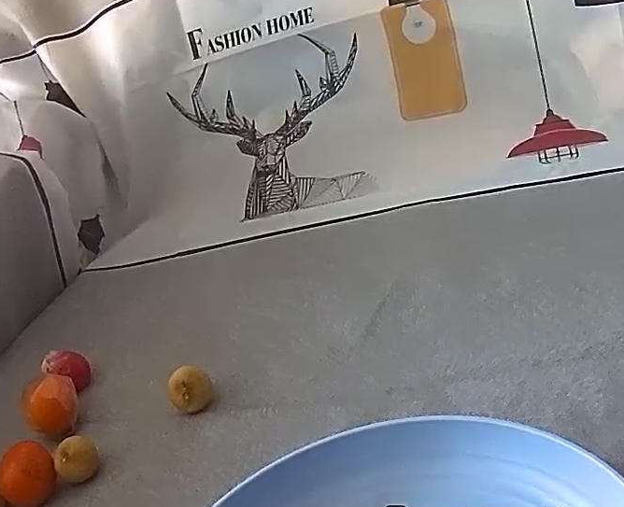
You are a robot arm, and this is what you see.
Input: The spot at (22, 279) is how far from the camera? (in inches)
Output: 21.9 inches or so.
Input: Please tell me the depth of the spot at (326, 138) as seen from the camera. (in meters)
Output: The depth is 0.641 meters.
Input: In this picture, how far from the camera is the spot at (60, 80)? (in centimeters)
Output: It's about 69.4 centimeters away.
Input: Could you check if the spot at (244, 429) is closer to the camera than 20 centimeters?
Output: nope
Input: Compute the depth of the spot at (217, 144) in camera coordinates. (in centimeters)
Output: Estimated at 68.5 centimeters.
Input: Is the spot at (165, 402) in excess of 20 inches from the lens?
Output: nope
